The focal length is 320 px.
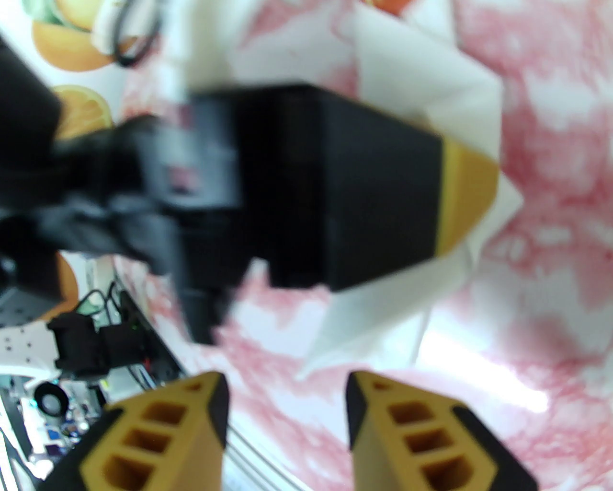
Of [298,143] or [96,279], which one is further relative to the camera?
[96,279]

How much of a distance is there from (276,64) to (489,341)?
21.2cm

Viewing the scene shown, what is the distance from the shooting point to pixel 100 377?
12.31 inches

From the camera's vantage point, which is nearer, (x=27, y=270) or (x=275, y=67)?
(x=27, y=270)

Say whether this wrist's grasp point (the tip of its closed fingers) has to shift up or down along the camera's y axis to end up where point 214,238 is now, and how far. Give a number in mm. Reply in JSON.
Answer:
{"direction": "up", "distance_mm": 47}

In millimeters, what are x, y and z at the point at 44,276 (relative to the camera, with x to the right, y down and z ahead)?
(-116, 21, 115)

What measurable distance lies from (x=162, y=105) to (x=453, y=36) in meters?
0.328

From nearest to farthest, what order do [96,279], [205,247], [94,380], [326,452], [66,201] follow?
1. [205,247]
2. [66,201]
3. [326,452]
4. [94,380]
5. [96,279]

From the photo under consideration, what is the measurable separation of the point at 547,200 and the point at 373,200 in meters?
0.085

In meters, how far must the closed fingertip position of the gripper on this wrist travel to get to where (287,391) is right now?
0.132

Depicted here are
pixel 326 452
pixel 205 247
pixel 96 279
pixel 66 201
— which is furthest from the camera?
pixel 96 279

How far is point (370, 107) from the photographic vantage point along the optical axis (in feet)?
0.237

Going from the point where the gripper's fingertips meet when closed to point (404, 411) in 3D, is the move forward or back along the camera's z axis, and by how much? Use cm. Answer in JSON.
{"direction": "back", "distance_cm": 2.1}

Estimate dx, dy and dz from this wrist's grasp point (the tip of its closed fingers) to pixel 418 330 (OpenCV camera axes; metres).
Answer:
(0.060, -0.002, 0.047)

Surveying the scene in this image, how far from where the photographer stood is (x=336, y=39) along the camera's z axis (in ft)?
0.542

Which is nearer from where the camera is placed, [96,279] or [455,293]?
[455,293]

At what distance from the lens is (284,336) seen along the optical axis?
20.5 cm

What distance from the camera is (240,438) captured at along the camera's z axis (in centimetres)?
25.2

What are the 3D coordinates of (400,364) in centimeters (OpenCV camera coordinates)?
(5.7, 6.8, 14.5)

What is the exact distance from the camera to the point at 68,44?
407mm

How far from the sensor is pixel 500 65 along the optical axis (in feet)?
0.336

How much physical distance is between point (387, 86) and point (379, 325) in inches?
3.86

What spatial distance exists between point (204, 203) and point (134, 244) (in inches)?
1.96

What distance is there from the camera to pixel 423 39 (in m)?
0.108

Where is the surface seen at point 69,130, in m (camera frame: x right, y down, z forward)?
(-0.430, -0.198, 0.486)

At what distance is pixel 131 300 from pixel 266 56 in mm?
389

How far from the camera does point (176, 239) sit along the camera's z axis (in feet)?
0.231
